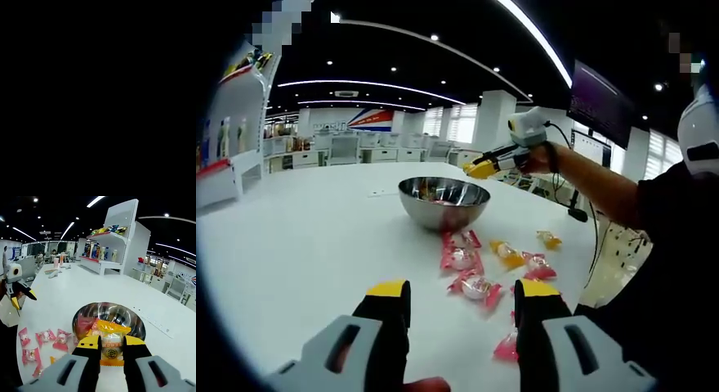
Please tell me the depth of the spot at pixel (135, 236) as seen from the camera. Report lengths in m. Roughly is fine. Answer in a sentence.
From where the picture was taken, the spot at pixel (135, 236) is about 2.2 m away.

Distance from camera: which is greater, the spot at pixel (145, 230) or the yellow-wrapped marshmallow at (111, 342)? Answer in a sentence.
Measured from the camera, the farther of the spot at pixel (145, 230) and the yellow-wrapped marshmallow at (111, 342) is the spot at pixel (145, 230).

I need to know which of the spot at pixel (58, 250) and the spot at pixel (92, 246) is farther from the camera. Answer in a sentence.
Seen from the camera, of the spot at pixel (58, 250) and the spot at pixel (92, 246) the further one is the spot at pixel (58, 250).

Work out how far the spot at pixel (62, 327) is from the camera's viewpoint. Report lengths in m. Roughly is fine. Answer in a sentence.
Looking through the camera, the spot at pixel (62, 327) is about 0.3 m away.

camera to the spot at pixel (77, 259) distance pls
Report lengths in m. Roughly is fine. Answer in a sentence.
The spot at pixel (77, 259) is at a depth of 7.1 m.

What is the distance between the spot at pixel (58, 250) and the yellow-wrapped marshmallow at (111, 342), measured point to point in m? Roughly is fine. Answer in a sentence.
From the spot at pixel (58, 250) to the yellow-wrapped marshmallow at (111, 342) it is 7.7 m.

